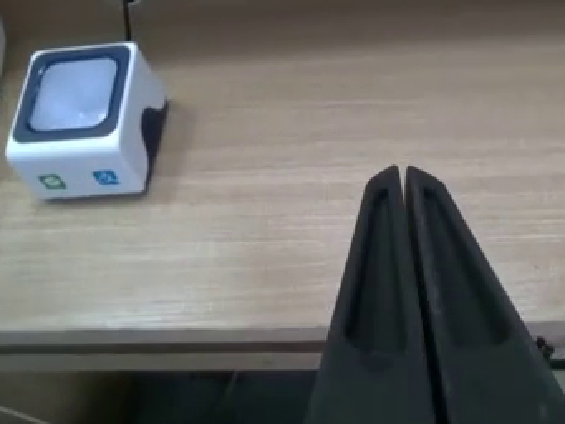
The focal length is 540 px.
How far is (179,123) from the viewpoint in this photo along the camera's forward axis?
19.68 inches

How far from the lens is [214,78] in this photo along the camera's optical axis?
20.74 inches

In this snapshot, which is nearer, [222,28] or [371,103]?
[371,103]

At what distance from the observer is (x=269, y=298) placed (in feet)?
1.269

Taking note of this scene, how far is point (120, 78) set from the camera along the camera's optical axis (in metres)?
0.453

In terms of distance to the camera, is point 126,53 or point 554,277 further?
point 126,53

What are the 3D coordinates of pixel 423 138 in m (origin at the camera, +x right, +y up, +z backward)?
(0.117, 0.061, -0.441)

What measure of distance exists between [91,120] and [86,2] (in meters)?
0.268

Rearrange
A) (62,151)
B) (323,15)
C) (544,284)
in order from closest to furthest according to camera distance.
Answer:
(544,284), (62,151), (323,15)

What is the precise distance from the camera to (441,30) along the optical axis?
1.681 feet

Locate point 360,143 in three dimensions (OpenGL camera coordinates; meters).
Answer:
(0.066, 0.057, -0.450)

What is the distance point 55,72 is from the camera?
1.528ft

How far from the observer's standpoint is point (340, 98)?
0.483 m

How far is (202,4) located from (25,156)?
10.46 inches

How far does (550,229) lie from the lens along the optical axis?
1.224 feet

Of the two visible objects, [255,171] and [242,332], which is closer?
[242,332]

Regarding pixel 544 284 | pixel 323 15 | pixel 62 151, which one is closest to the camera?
pixel 544 284

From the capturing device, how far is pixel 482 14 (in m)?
0.516

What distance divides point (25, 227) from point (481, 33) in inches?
17.15

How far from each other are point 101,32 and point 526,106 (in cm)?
43.5

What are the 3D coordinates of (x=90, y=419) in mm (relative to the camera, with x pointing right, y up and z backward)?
(-346, -380, -1039)

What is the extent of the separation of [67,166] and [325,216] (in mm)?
203

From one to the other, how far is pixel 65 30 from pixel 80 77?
0.187m
